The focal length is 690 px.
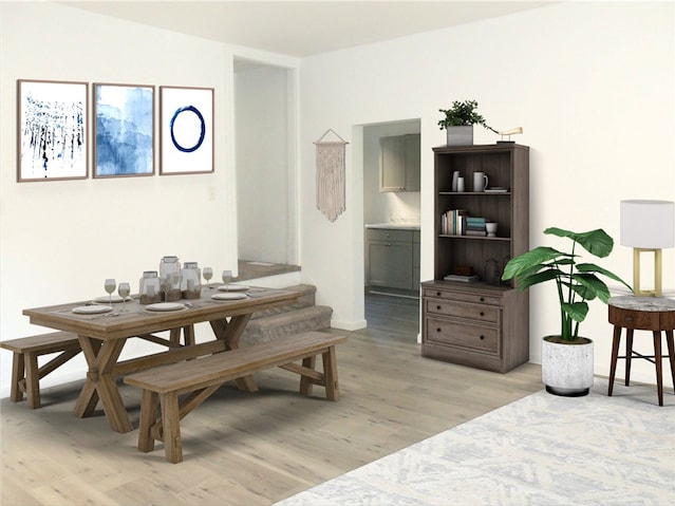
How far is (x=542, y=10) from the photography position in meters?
5.28

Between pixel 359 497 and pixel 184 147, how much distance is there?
3.84 meters

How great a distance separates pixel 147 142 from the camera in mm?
5736

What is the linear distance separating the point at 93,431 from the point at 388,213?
5780 millimetres

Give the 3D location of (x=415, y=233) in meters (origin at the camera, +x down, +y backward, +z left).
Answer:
(-0.23, -8.41, -0.96)

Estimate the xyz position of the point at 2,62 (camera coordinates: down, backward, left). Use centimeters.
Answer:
(-133, -480, 234)

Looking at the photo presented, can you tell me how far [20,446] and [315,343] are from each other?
1808 millimetres

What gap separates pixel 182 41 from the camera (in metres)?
5.97

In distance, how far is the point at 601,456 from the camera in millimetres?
3563

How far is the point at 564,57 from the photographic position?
5210 millimetres

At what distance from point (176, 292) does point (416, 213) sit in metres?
4.99

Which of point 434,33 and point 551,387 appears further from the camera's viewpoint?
point 434,33

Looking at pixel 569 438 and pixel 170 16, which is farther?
pixel 170 16

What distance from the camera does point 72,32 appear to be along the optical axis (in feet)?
17.0

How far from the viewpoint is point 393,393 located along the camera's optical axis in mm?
4738

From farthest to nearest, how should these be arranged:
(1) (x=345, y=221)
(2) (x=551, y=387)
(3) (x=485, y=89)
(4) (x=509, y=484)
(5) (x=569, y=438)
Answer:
(1) (x=345, y=221) → (3) (x=485, y=89) → (2) (x=551, y=387) → (5) (x=569, y=438) → (4) (x=509, y=484)

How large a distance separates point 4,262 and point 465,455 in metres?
3.44

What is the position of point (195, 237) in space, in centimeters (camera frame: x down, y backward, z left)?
(-14, -620, 128)

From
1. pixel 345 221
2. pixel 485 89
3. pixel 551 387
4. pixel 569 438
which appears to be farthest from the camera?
pixel 345 221

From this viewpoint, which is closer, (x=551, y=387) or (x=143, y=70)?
(x=551, y=387)

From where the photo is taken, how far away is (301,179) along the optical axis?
7.20 metres

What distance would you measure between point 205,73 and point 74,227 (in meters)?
1.88

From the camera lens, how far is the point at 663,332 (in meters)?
4.90
